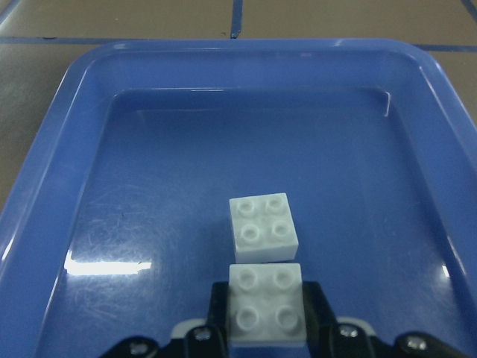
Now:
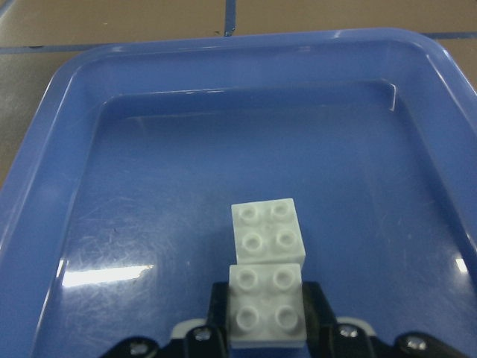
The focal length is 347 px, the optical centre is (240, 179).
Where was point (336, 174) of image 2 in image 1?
[330, 173]
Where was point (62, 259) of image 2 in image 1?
[73, 240]
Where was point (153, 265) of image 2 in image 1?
[157, 250]
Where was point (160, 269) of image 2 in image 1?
[164, 252]
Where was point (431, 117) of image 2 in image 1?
[420, 125]
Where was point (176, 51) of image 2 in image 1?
[185, 51]
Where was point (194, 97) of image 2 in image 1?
[200, 94]
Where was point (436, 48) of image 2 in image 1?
[428, 60]
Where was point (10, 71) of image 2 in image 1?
[24, 60]
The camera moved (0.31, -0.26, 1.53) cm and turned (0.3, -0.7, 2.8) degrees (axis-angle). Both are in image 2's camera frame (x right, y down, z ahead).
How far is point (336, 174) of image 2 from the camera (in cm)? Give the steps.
In image 1: (330, 173)
Lens distortion: small
Without the rotation = (330, 173) rotated by (-0.3, 0.7, -2.8) degrees = (334, 170)
Parallax in y = 170 - 174 = -4 px, too small to triangulate
Estimated depth ~ 20.9 cm
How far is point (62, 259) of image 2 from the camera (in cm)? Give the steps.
In image 1: (73, 240)
Lens distortion: small
Without the rotation = (73, 240) rotated by (-0.3, 0.7, -2.8) degrees = (81, 249)
Parallax in x = 81 - 62 = 19 px
Pixels from centre = 81 - 240 = -159 px
Depth = (focal length * move right - pixels from centre * move ahead) / parallax = (347 * 0.31 - (-159) * 1.53) / 19 = (107.57 - (-243.27)) / 19 = 350.84 / 19 = 18.5 cm
